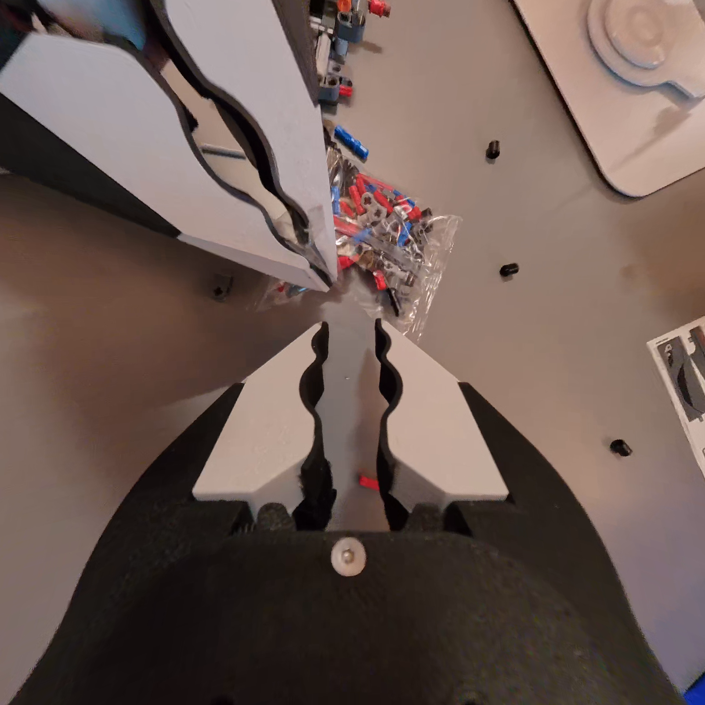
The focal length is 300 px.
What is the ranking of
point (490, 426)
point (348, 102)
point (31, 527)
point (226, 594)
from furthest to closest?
point (348, 102) > point (31, 527) > point (490, 426) > point (226, 594)

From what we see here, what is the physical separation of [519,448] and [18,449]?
0.21 metres

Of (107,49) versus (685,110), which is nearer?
(107,49)

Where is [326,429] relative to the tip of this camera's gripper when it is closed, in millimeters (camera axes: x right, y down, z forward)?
(-15, 57, 10)

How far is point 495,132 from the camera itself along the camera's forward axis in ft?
0.67

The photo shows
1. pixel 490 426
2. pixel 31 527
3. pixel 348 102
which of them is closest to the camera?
pixel 490 426

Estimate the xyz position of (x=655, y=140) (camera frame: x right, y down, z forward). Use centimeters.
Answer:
(23.0, -16.1, 22.4)

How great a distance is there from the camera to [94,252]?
15.1 cm

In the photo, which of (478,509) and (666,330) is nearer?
(478,509)

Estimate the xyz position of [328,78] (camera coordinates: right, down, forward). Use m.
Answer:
(-0.013, -0.151, 0.163)

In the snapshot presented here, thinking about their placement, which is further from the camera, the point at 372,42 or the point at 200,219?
the point at 372,42

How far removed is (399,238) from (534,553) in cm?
16.1

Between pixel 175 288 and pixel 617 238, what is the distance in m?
0.29

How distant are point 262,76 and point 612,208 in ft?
0.83

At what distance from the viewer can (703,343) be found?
21.5 cm

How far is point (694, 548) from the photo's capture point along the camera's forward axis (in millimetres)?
195

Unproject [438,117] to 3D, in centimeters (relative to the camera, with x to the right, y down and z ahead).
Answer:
(5.7, -15.6, 19.6)

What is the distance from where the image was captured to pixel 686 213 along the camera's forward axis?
226 mm

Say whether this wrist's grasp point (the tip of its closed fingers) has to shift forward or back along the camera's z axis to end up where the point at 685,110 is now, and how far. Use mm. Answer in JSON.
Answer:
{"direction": "forward", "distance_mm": 80}

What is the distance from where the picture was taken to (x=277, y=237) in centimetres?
10.6

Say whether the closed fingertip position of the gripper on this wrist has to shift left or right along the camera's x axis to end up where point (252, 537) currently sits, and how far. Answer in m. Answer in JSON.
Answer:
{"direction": "left", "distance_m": 0.018}

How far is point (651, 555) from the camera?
0.19 metres

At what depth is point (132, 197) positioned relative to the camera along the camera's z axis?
0.08m

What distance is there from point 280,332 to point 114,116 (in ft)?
0.34

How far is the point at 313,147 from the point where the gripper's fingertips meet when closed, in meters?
0.08

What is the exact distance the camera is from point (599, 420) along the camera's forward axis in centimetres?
19.3

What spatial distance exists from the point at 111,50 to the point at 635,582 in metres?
0.33
